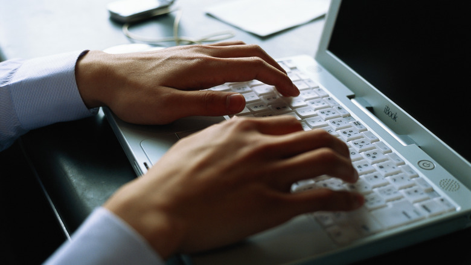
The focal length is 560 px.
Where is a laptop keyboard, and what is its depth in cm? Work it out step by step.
Pixel: (366, 157)
Edges: (252, 80), (417, 220)
Size in pixels = sqrt((417 - 252)^2 + (220 - 80)^2) = 216 px
True size: about 19.0 cm
Depth = focal length * true size / size in pixels = 560 * 19.0 / 216 = 49.3 cm
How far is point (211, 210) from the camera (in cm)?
41.7
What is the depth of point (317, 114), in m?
0.554
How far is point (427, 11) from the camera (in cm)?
51.4
